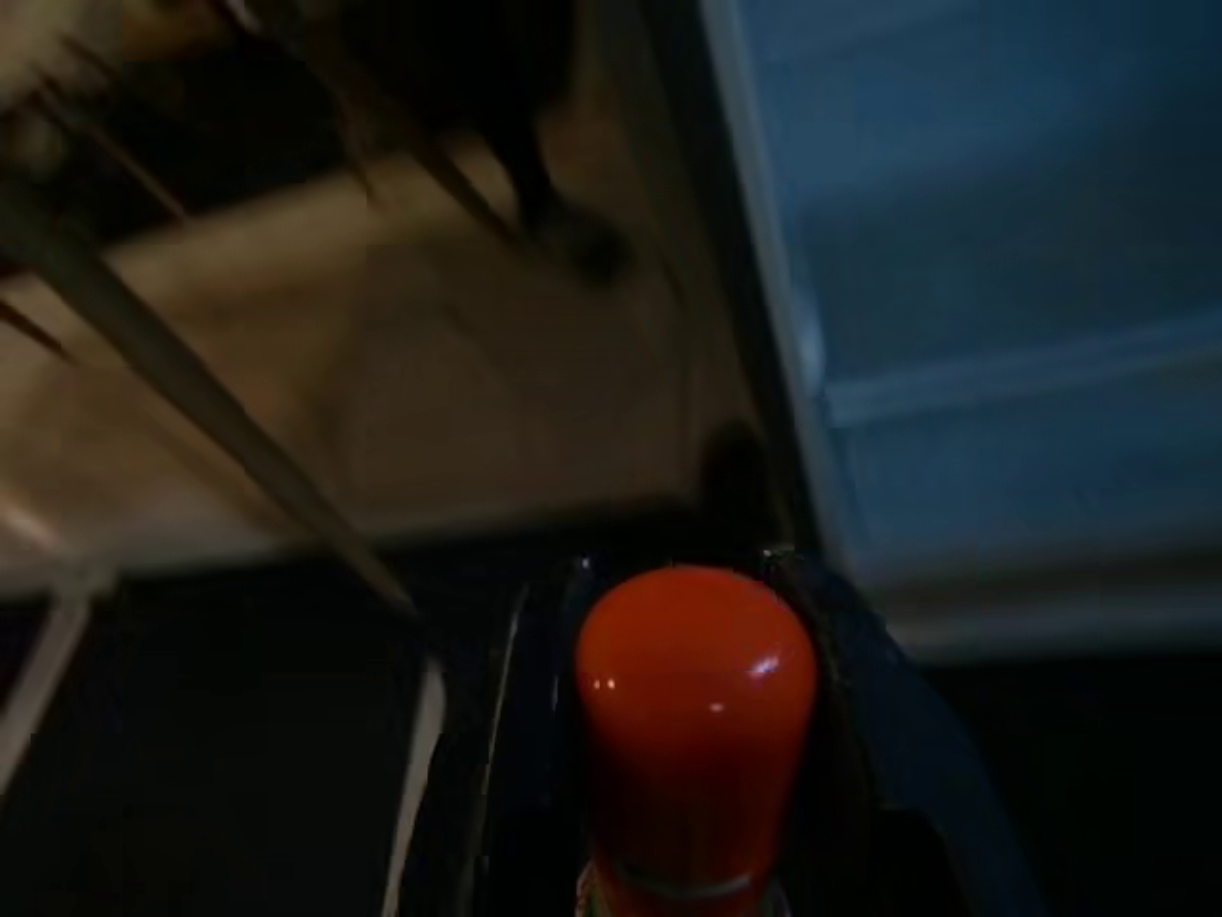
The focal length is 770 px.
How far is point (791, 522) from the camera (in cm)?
59.8
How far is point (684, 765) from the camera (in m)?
0.07
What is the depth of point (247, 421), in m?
0.80
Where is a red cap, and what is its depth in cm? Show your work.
Location: (694, 709)
Endpoints: (585, 741), (804, 741)
Span in pixels = 804 - 585 = 219 px
Actual span ≈ 2.1 cm
Depth = focal length × actual span / span in pixels = 770 × 2.1 / 219 = 7.4 cm
